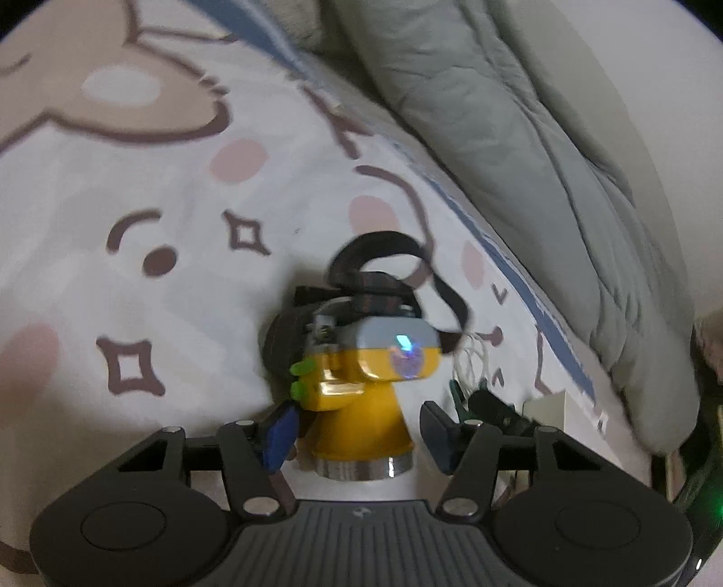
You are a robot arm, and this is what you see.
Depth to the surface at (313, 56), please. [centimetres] 33.5 centimetres
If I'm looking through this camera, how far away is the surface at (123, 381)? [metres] 0.113 metres
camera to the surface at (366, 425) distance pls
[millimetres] 141 millimetres
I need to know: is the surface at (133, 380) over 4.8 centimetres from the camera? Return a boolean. true
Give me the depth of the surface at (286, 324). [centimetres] 15.6 centimetres
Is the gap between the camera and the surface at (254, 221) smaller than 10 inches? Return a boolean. true
